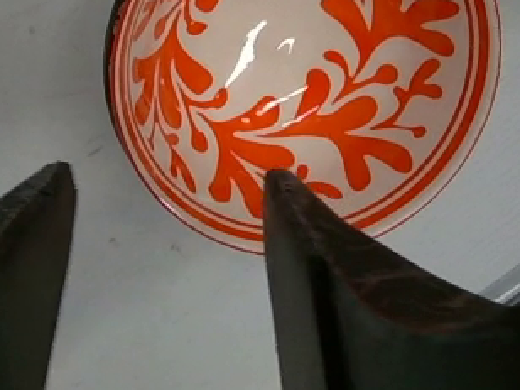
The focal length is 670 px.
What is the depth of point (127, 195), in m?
0.267
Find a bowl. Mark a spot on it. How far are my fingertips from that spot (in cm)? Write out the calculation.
Where the fingertips would meet: at (165, 184), depth ≈ 14.9 cm
Bowl: at (306, 22), depth ≈ 23.2 cm
Ahead = object depth − fingertip depth = 23.2 − 14.9 = 8.3 cm
Right of the fingertips ≈ 4.6 cm
Down from the fingertips ≈ -4.7 cm
Straight-line distance = √(ahead² + right² + down²) = √(8.3² + 4.6² + (-4.7)²) = 10.6 cm
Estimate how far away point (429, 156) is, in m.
0.210
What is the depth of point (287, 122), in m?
0.237
